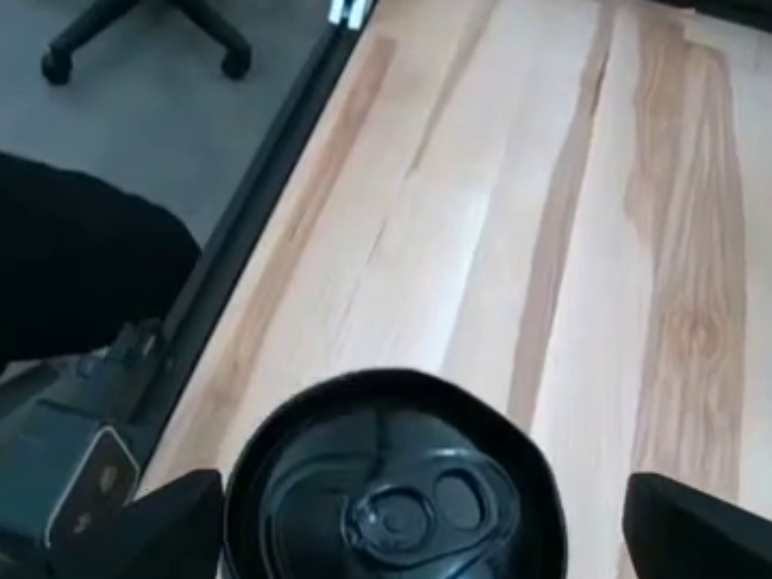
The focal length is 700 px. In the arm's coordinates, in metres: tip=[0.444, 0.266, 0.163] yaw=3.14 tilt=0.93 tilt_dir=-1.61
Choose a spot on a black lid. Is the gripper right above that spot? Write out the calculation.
Black lid: pixel (394, 537)
Spot straight below the gripper: (427, 508)
Offset right in the image ≈ -0.005 m
Offset up in the image ≈ -0.005 m
Image right, in the arm's axes = (cos(yaw), sin(yaw)) = (cos(3.14), sin(3.14)) = (-1.000, 0.002)
Image up, in the arm's axes = (-sin(yaw), cos(yaw)) = (-0.002, -1.000)
Move = offset right * image right + offset up * image up = -0.005 * (-1.000, 0.002) + (-0.005) * (-0.002, -1.000) = (0.005, 0.005) m
Target = tip + move = (0.444, 0.266) + (0.005, 0.005) = (0.449, 0.271) m
Length of the move = sqrt(0.005^2 + 0.005^2) = 0.007 m
Lined up (within 0.02 m)? 0.007 < 0.02, so yes
